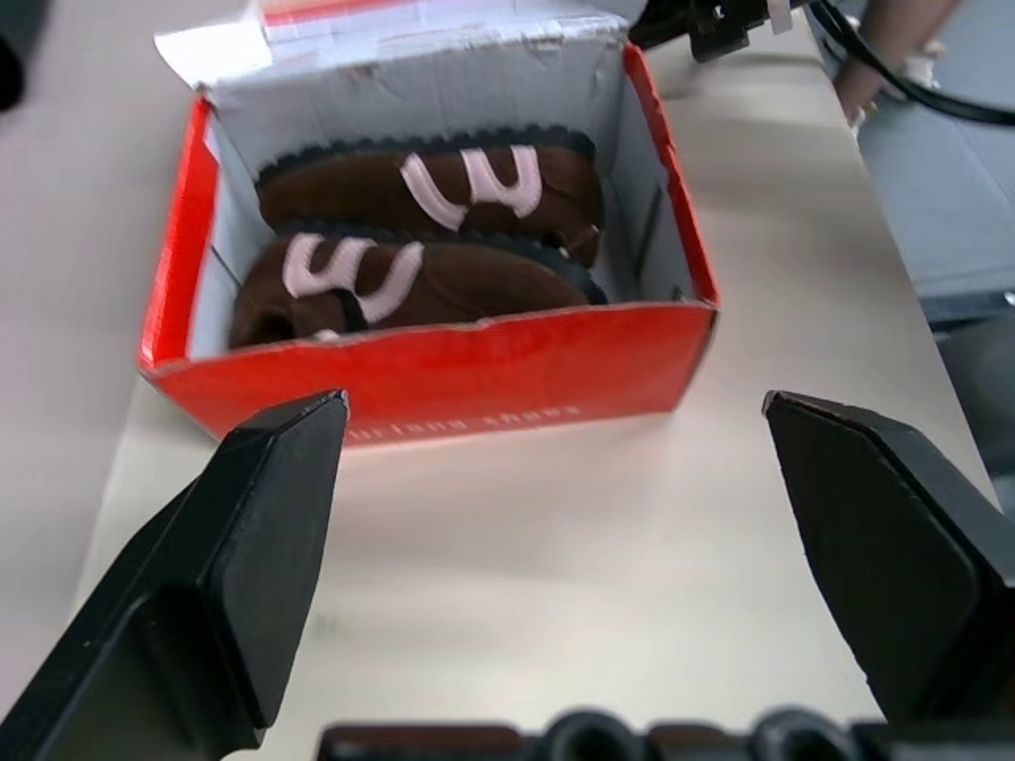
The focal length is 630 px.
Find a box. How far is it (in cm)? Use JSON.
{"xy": [463, 67], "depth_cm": 26.1}
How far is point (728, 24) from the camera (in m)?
0.299
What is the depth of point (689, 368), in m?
0.224
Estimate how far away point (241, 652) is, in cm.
6.3
